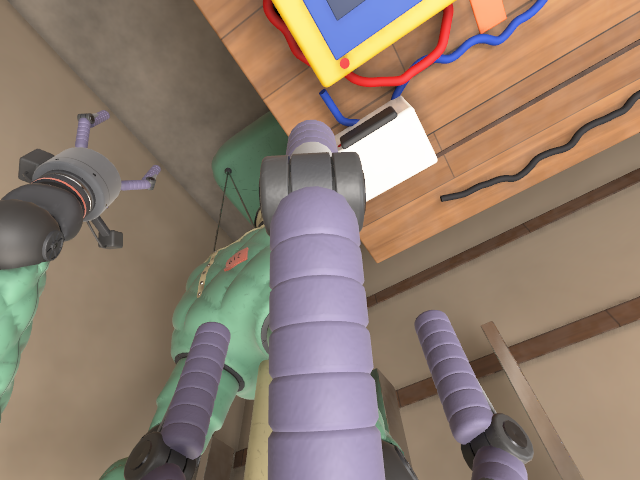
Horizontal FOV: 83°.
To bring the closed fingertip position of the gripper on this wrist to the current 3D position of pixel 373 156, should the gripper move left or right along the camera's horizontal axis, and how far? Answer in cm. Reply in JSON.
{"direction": "right", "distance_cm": 10.6}

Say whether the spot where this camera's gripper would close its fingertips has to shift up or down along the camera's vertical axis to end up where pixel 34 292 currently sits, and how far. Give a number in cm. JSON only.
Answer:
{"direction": "down", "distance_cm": 3.5}

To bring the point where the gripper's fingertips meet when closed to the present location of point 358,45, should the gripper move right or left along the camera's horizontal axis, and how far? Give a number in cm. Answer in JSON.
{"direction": "right", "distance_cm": 6.2}

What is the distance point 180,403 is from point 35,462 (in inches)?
34.81

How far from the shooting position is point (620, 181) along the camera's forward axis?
1104mm

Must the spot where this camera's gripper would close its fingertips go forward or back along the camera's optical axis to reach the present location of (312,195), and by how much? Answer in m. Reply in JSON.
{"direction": "back", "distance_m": 0.080}

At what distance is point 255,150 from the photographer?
137.2 centimetres

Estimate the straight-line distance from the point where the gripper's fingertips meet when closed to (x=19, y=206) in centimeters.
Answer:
36.3

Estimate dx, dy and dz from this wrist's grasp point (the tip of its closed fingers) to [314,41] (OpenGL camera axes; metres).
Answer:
(-0.009, 0.332, -0.445)

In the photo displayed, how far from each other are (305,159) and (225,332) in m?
0.106

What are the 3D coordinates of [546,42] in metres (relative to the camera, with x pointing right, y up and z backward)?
(0.445, 0.388, -0.713)

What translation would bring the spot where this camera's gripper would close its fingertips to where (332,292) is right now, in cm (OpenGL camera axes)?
(0.2, 0.9, 8.6)

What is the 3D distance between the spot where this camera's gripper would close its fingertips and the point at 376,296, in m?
1.238

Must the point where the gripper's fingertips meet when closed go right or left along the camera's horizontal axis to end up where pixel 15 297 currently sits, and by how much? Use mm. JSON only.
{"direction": "left", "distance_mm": 284}

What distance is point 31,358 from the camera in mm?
798

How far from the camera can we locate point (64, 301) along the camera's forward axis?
3.032 ft

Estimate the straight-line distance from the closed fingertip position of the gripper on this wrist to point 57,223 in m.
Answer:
0.373

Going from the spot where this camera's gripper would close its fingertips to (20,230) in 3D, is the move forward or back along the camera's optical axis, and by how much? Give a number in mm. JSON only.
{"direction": "forward", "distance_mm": 205}

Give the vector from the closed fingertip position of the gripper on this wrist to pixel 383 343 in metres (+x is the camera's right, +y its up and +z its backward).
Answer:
(0.205, -0.319, -1.041)

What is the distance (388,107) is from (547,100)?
36.2 centimetres
